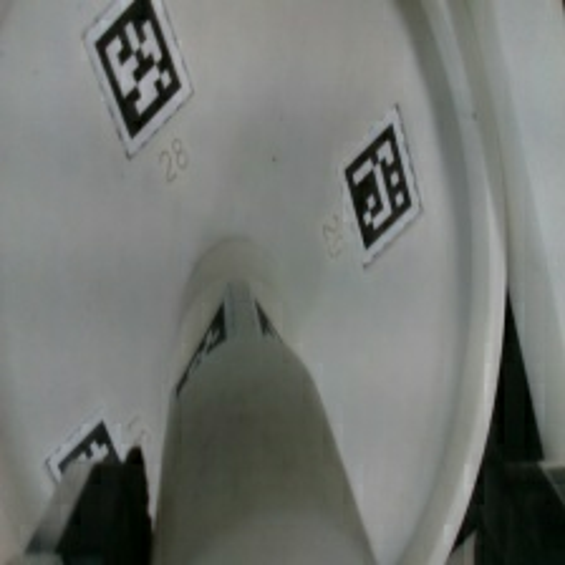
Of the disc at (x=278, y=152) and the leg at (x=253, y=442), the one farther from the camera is the disc.
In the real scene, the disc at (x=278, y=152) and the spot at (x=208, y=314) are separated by 1.7 inches, point to point.
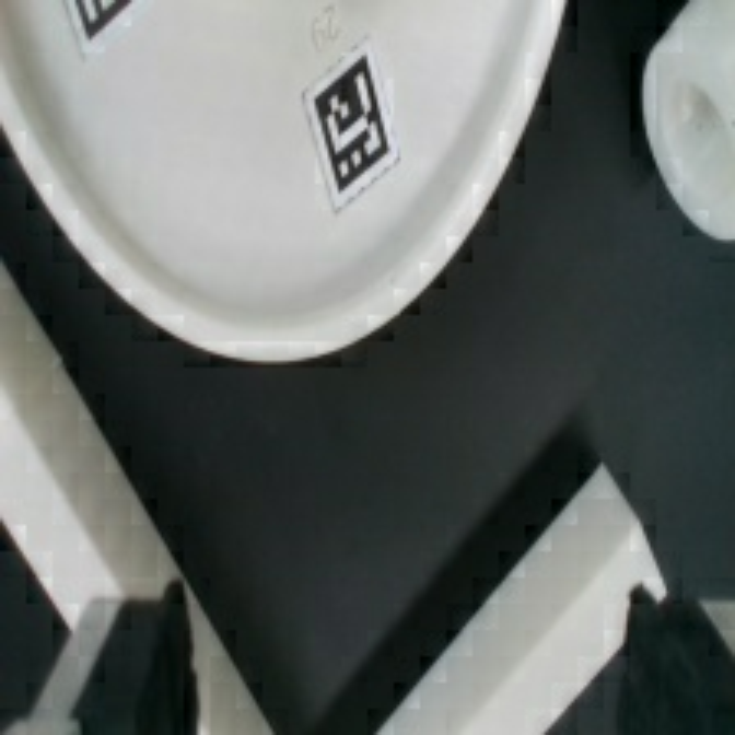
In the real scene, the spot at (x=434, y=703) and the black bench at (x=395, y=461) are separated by 2.3 inches, point to point.
